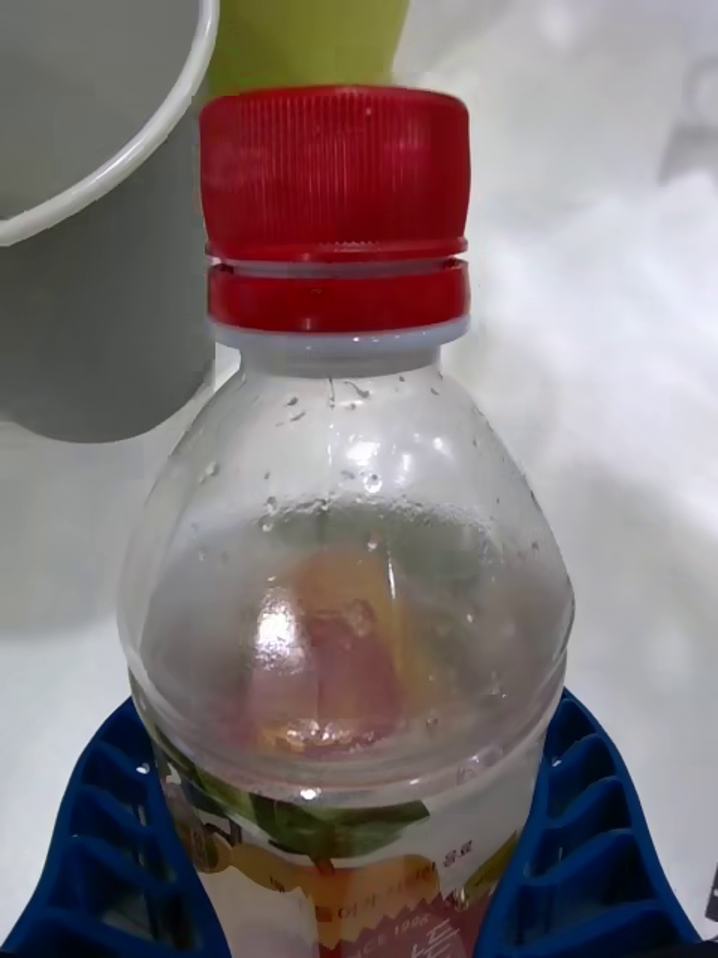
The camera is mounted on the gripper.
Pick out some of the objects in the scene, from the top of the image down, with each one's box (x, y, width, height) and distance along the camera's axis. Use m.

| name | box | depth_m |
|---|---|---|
| yellow-green object | [209, 0, 199, 96] | 0.362 |
| gray cup | [0, 0, 218, 442] | 0.251 |

